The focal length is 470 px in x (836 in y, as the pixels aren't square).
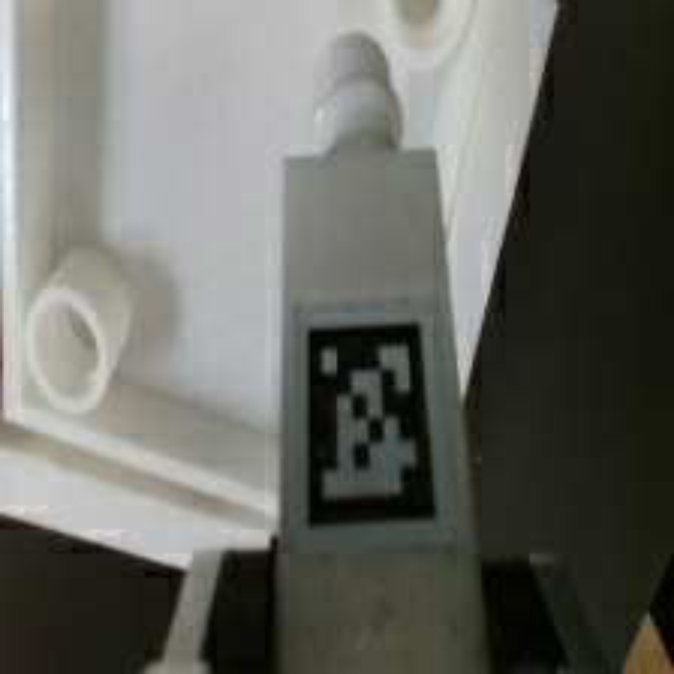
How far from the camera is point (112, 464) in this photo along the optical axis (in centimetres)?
21.7

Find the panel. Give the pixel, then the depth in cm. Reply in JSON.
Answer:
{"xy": [182, 151], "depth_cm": 20.5}

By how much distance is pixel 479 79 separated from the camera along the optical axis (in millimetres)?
178

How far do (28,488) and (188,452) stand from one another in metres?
0.073

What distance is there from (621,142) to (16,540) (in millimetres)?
325

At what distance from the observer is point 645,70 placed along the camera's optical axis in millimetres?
203

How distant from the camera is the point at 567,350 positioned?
0.793 feet

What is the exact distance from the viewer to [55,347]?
21.0 cm

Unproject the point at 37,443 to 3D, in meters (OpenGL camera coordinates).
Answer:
(-0.136, -0.028, -0.213)

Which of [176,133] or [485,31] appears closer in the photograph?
[485,31]

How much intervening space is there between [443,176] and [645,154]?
0.329 feet

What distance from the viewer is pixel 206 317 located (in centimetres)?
22.7

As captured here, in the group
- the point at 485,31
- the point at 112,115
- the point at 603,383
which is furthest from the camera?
the point at 603,383

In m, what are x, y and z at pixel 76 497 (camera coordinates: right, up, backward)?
(-0.122, -0.043, -0.220)

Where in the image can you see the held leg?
(368, 302)

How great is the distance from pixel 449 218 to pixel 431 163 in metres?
0.105

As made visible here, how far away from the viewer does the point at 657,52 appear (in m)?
0.201

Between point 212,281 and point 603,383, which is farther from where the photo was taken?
point 603,383

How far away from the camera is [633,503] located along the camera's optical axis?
0.887 feet
